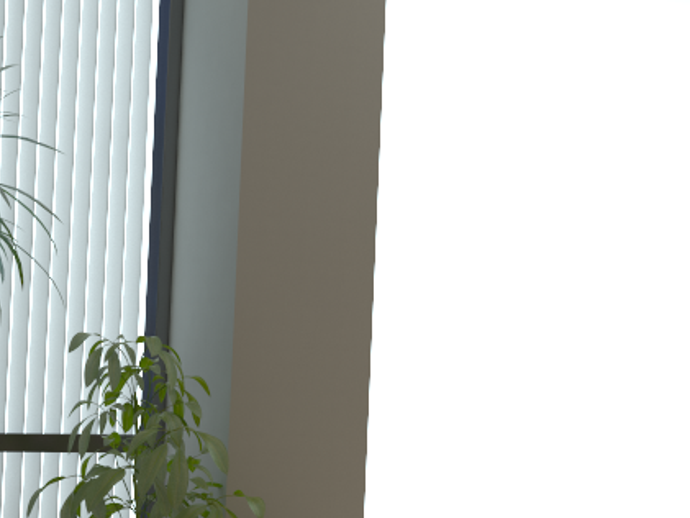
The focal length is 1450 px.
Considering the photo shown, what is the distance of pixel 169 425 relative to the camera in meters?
5.30

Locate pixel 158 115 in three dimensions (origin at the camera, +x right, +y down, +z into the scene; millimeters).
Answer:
(-846, -646, 6574)

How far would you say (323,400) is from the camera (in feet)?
19.1

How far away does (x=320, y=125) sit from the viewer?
585 cm

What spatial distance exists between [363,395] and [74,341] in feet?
4.06

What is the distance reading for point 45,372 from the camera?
6.30m

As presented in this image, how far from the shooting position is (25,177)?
6.32 metres

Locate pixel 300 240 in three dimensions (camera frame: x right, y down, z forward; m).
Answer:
(-0.18, -0.07, 5.80)

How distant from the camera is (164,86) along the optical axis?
6507 mm

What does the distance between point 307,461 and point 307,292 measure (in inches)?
26.7

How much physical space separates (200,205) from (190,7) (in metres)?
0.93

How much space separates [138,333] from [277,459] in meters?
1.15

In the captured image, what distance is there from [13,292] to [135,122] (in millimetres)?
940

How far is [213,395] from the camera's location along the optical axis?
584cm

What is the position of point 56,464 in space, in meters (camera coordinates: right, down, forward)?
(-1.27, 0.90, 6.32)

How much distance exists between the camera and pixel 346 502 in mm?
5850

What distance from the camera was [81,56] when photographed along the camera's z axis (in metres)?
6.45

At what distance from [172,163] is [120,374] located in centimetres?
150
